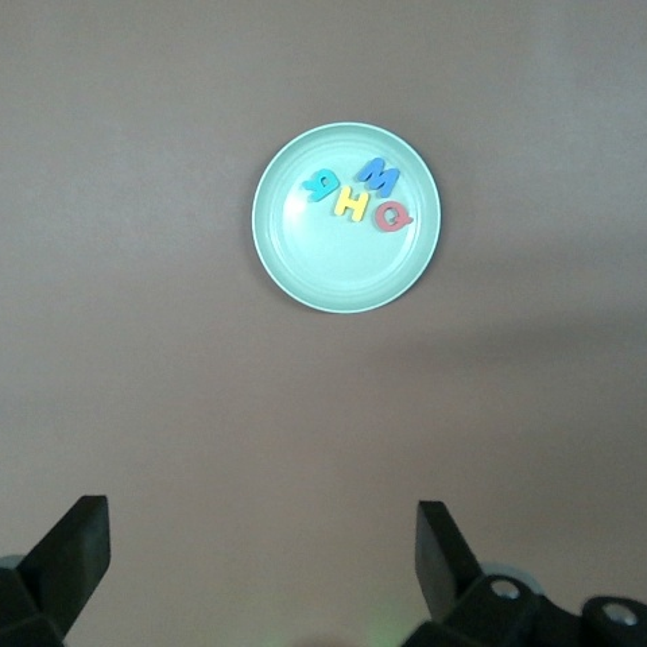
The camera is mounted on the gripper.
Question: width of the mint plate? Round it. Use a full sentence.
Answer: Side to side, the width of the mint plate is about 20 cm.

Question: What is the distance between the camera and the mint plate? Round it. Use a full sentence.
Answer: The mint plate appears at a camera distance of 58 cm.

